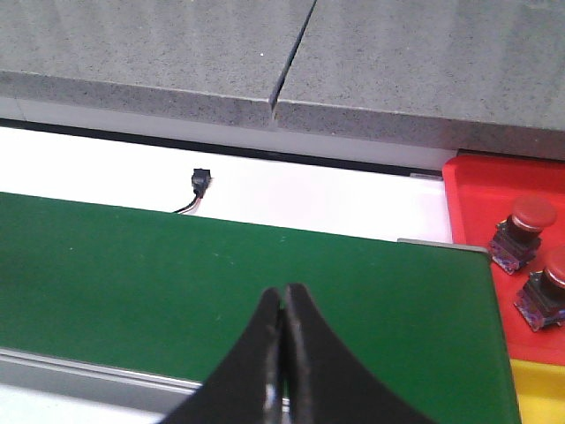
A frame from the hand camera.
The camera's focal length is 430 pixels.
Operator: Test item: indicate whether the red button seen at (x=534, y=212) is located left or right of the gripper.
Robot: right
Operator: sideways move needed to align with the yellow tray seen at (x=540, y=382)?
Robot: right by 0.201 m
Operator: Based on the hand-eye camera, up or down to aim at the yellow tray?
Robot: down
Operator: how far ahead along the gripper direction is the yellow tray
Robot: 0.177 m
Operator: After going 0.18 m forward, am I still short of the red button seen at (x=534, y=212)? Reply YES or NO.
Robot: YES
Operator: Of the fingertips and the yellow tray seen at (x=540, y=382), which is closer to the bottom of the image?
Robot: the yellow tray seen at (x=540, y=382)
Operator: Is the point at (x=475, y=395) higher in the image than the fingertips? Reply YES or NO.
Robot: NO
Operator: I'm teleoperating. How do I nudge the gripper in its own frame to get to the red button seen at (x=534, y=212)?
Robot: right by 0.223 m; down by 0.076 m; forward by 0.269 m
